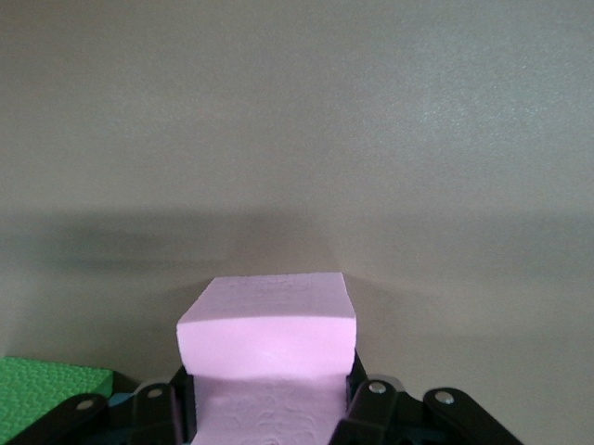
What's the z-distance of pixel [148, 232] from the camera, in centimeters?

17.7 centimeters

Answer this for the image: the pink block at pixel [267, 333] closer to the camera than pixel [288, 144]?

yes

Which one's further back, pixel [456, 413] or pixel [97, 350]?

pixel [97, 350]

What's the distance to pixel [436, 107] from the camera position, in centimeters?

16.3 centimeters

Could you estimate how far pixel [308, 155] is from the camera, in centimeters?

16.8 centimeters

